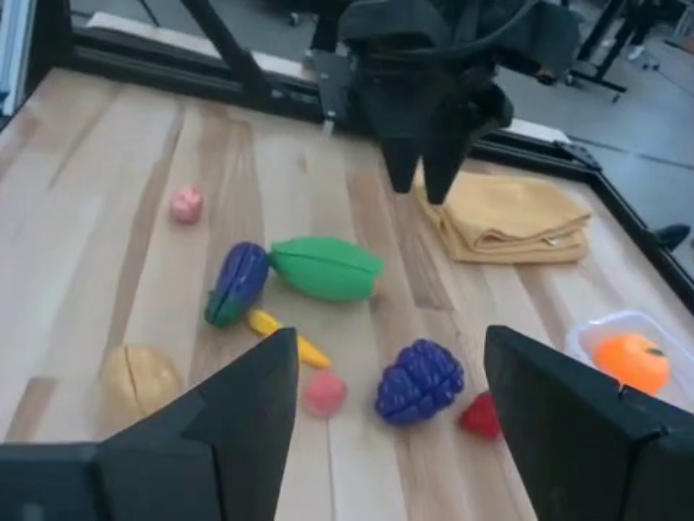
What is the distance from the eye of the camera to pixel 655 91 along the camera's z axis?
16.097ft

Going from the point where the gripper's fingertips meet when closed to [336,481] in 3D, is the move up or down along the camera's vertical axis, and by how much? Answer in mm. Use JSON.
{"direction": "down", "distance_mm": 113}

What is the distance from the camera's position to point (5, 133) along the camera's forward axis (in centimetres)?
41.4

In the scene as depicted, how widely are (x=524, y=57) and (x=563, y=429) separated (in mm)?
280

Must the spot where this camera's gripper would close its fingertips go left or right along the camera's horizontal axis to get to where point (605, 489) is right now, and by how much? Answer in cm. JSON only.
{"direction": "right", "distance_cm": 2.5}

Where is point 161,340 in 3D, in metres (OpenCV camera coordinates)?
(-0.124, 0.054, 0.314)

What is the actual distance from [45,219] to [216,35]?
0.271 m

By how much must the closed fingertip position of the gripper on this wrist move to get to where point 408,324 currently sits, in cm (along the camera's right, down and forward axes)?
(4.0, 3.4, 28.1)

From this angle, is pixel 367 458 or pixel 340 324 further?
pixel 340 324

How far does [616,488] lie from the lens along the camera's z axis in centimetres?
6.2

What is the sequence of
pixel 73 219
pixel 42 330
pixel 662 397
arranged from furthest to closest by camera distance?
pixel 662 397, pixel 73 219, pixel 42 330

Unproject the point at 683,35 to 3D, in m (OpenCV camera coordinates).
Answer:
(3.868, -2.585, 5.368)

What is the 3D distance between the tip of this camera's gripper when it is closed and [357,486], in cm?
20.8

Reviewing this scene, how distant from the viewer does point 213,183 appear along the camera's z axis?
450 mm

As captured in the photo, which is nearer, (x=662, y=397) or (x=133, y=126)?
(x=662, y=397)

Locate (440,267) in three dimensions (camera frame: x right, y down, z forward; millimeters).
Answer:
(91, 6, 460)

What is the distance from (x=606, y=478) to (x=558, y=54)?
0.952 feet

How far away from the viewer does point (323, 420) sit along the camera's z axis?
0.306 meters

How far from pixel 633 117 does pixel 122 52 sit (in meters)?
4.577

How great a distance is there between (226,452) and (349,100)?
0.596 m

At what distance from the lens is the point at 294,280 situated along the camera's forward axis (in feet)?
1.199

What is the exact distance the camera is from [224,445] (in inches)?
2.38

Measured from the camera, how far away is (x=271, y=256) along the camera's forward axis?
0.368 metres

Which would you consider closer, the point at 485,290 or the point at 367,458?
the point at 367,458

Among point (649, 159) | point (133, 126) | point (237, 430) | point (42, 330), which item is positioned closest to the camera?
point (237, 430)

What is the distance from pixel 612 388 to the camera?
7.3 centimetres

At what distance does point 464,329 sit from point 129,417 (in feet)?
0.891
